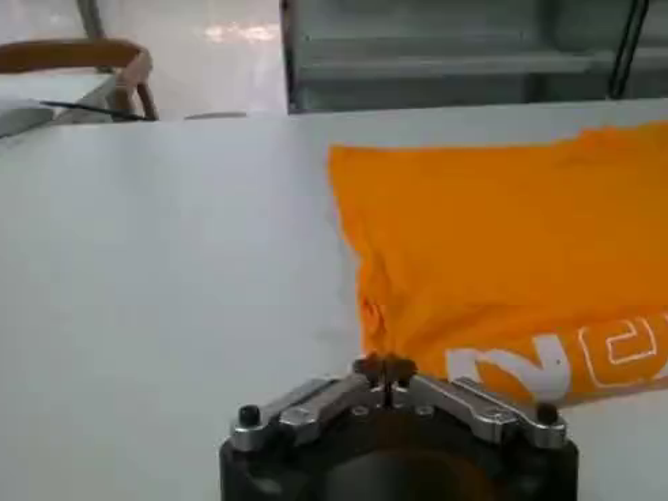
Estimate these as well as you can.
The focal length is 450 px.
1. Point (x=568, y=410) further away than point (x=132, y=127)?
No.
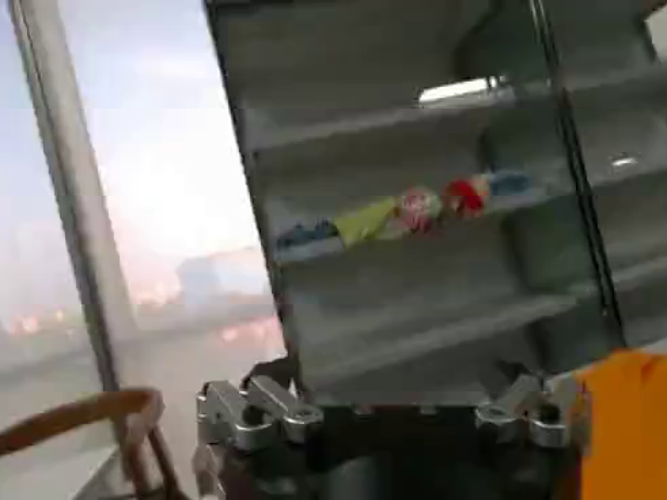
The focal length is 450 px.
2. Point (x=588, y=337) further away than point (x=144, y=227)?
No.
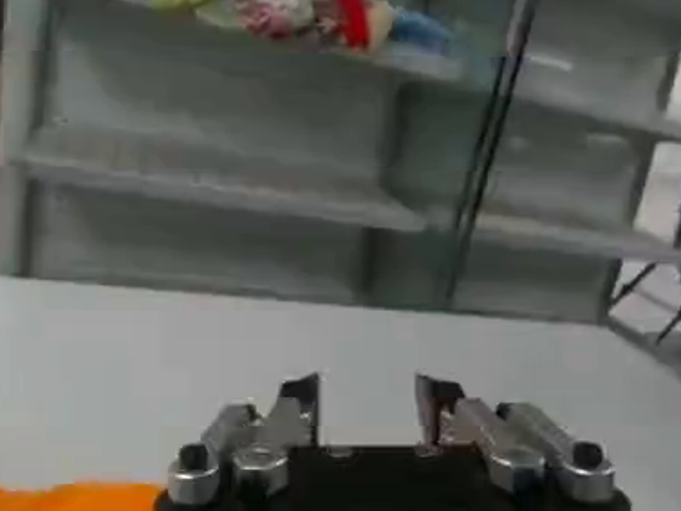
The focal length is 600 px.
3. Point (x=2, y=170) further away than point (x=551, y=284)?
No.
